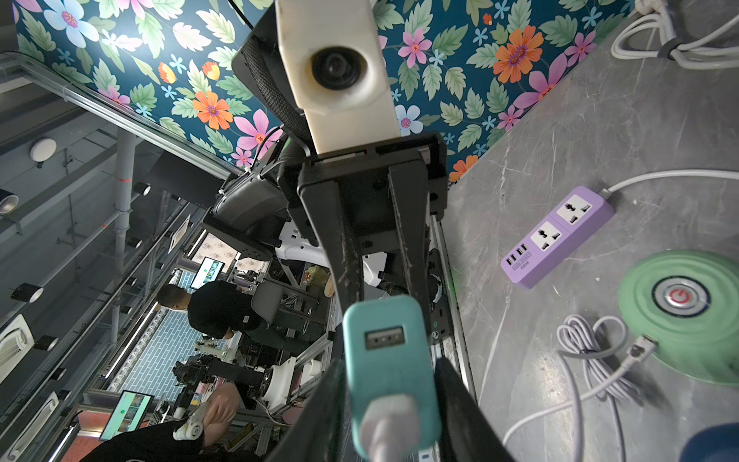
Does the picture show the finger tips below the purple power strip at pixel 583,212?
Yes.

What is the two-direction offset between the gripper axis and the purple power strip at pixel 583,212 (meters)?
0.273 m to the right, 0.056 m down.

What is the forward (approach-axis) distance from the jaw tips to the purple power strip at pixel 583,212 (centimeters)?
Approximately 26.3 cm.

